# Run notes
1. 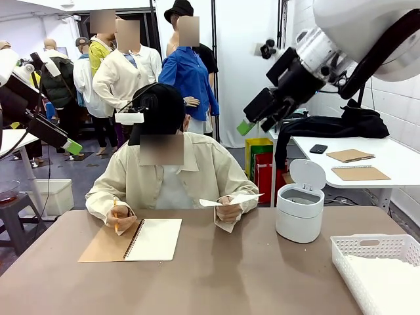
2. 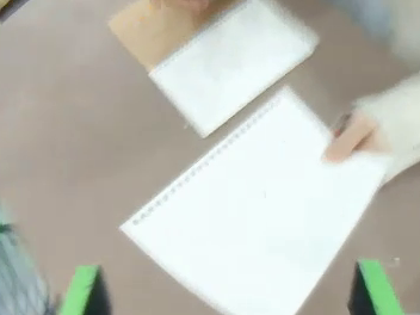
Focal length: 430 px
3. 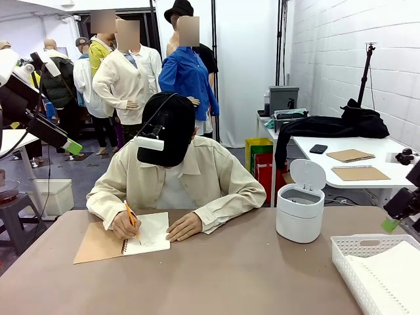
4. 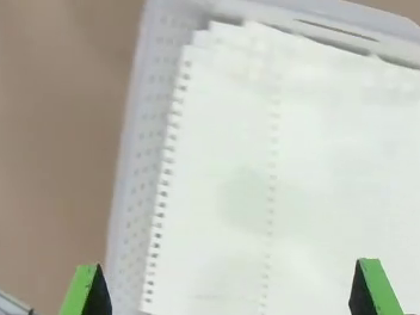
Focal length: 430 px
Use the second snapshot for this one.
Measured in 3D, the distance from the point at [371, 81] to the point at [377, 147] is 7 in.
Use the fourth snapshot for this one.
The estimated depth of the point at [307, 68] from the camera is 10 in.
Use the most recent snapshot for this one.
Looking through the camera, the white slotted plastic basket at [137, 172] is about 11 in away.
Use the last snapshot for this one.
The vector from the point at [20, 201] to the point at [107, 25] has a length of 7 in.
